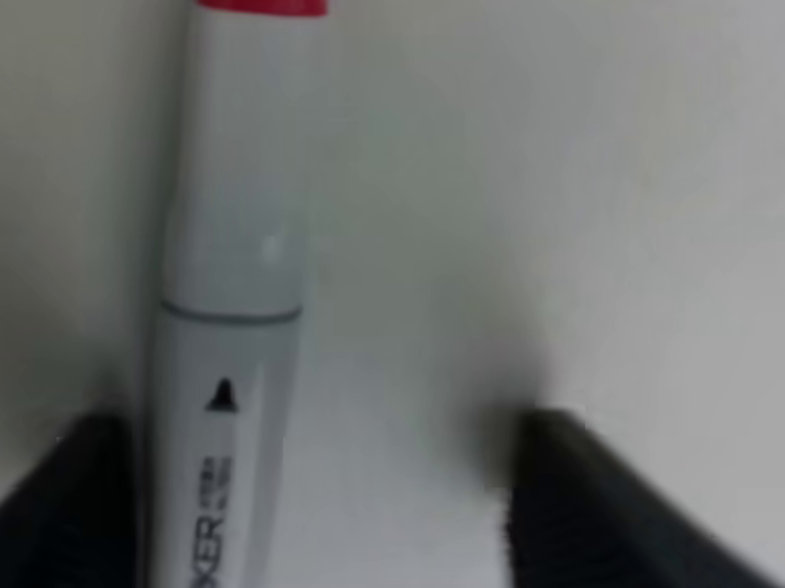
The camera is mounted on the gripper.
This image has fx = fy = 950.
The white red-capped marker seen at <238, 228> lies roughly 42 mm from the fingertips.
